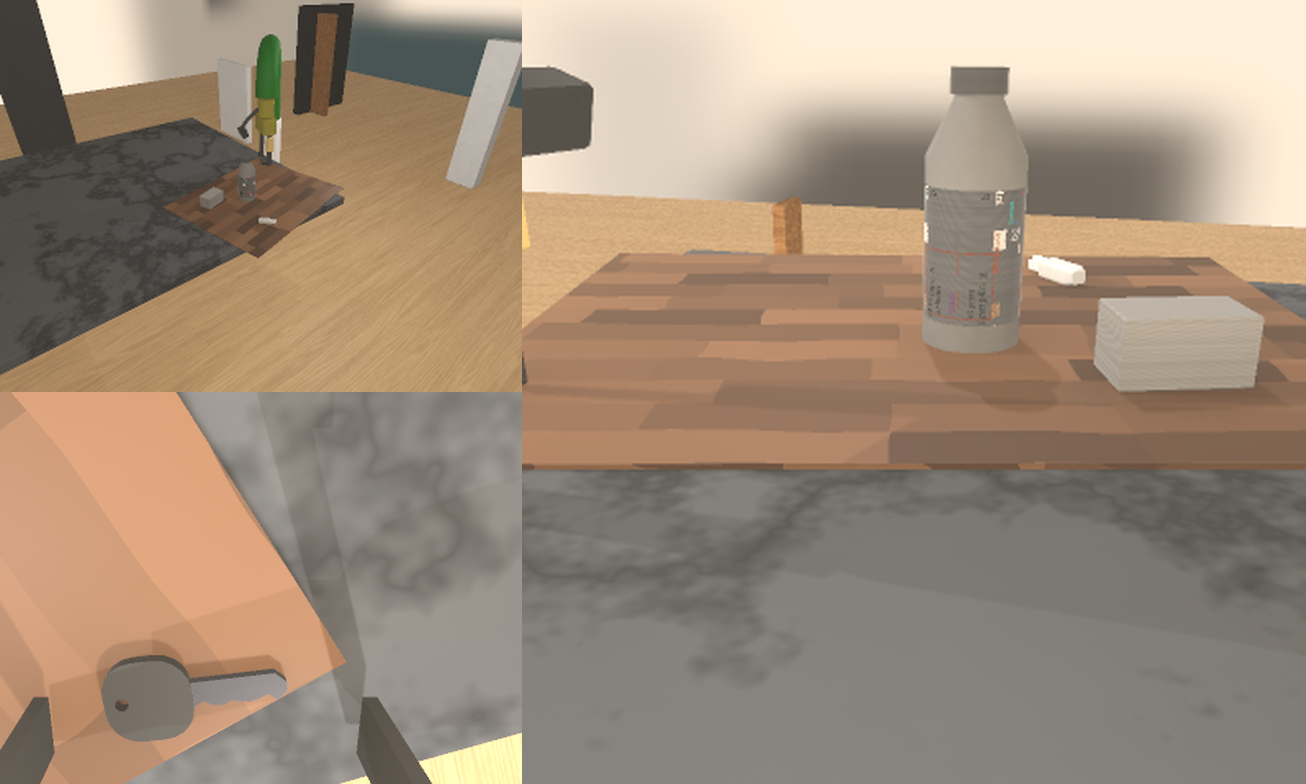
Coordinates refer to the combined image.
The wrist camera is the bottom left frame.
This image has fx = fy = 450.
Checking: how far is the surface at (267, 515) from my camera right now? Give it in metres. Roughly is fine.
0.12
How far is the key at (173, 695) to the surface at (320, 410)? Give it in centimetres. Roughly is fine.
9
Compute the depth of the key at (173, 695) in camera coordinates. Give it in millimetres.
129
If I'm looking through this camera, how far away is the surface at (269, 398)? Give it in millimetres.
110
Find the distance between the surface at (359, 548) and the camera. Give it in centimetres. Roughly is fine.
13
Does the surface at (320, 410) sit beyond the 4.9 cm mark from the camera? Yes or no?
yes
